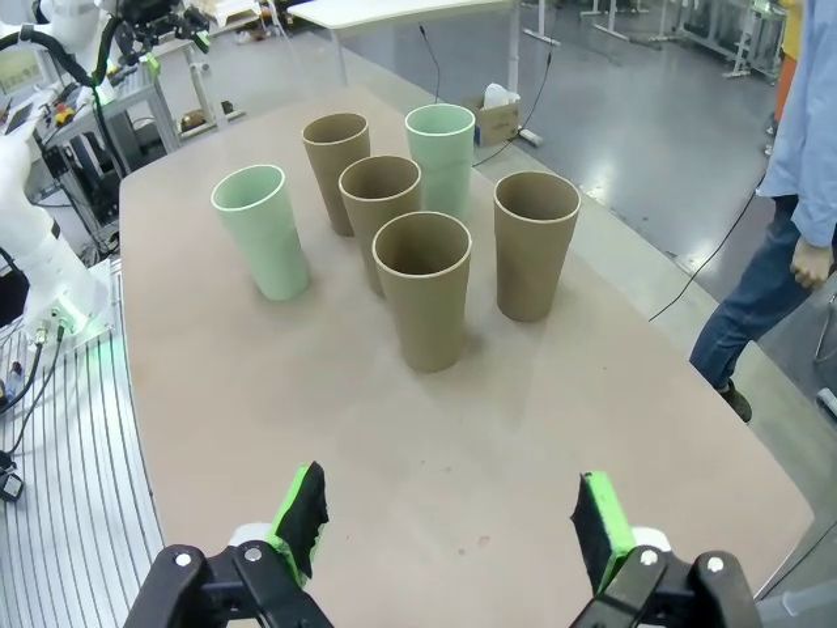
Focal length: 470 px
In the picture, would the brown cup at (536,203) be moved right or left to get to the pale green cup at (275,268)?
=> Left
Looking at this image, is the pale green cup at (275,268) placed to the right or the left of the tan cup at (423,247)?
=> Left
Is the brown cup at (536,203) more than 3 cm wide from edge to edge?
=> Yep
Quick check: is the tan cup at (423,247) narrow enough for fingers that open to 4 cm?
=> Nope
